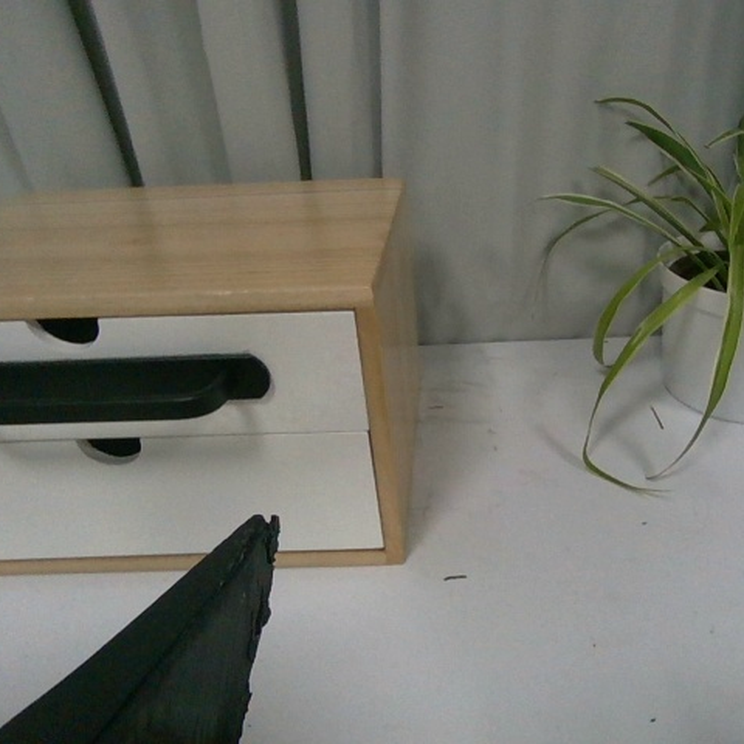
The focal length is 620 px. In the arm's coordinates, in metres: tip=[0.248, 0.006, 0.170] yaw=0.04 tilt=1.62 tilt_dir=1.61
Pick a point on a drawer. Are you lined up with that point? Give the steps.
Drawer: at (34, 499)
Spot straight below the gripper: below the picture
Offset right in the picture ≈ -0.288 m
Offset up in the picture ≈ 0.241 m
Picture right, in the arm's axes = (cos(yaw), sin(yaw)) = (cos(0.04), sin(0.04)) = (0.999, 0.040)
Picture up, in the arm's axes = (-sin(yaw), cos(yaw)) = (-0.040, 0.999)
Move = offset right × picture right + offset up × picture up = -0.288 × (0.999, 0.040) + 0.241 × (-0.040, 0.999) = (-0.297, 0.229) m
New position = tip + move = (0.248, 0.006) + (-0.297, 0.229) = (-0.049, 0.235) m
Distance to move = √((-0.297)² + 0.229²) = 0.375 m
Lined up (within 0.02 m)? 0.375 ≥ 0.02, so no
